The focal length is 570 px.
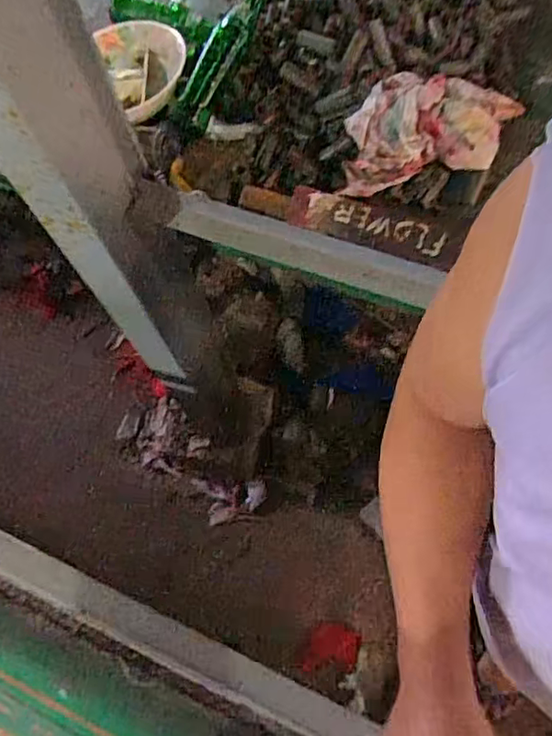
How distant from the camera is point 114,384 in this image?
171.7 cm

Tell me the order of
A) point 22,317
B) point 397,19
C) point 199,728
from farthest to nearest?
point 22,317 → point 397,19 → point 199,728

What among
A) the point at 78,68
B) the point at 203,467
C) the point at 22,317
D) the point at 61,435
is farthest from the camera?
the point at 22,317

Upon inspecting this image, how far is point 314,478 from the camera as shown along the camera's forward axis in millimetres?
1350

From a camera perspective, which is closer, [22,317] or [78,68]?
[78,68]

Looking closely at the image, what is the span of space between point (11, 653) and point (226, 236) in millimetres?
569

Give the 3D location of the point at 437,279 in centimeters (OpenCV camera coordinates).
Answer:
(19.9, -10.7, 70.4)

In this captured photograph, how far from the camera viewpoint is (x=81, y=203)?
2.254 feet

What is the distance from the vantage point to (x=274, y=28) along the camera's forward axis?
2.694ft

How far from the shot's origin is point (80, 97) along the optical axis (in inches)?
26.97

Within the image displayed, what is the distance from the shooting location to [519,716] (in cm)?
57.7

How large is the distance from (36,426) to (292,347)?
3.198 ft

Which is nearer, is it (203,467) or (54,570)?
(54,570)

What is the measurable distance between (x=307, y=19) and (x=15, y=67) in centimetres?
42.0

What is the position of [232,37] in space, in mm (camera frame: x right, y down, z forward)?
(-58, -447, 791)

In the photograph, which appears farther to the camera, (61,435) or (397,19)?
(61,435)

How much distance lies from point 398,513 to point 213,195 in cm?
50.6

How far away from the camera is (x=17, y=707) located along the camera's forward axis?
0.599m

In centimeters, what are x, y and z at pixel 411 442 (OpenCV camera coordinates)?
(11.4, 6.3, 47.9)

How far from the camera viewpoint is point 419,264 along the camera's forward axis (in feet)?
2.287

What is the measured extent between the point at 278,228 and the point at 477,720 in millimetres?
585

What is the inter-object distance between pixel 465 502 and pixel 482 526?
24 mm

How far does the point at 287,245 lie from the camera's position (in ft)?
2.504
